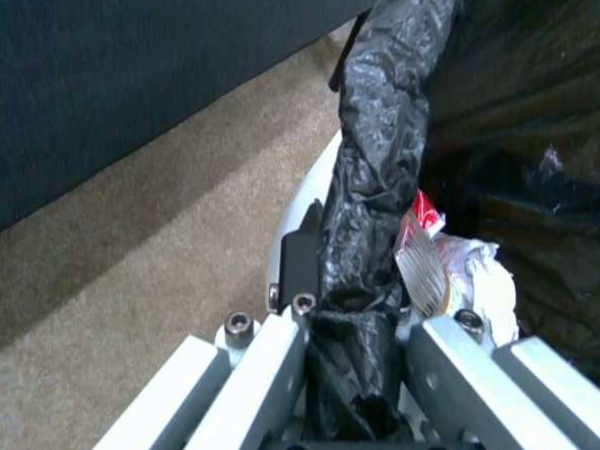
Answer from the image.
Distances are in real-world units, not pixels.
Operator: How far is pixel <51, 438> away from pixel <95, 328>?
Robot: 9.4 centimetres.
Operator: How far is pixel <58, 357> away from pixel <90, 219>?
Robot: 13.7 centimetres.
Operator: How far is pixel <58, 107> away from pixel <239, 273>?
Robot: 31.1 centimetres.
